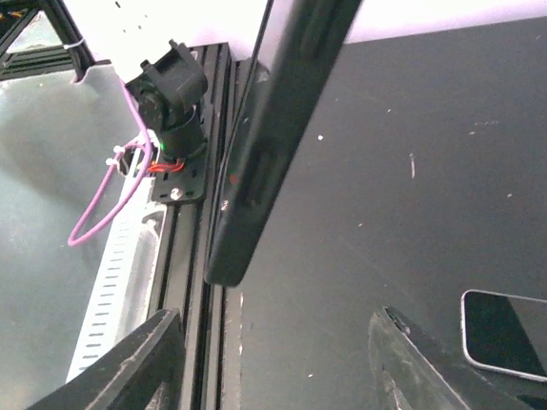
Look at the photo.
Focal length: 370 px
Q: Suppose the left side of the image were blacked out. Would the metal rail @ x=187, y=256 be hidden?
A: Yes
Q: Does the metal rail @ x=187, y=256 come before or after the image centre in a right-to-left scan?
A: After
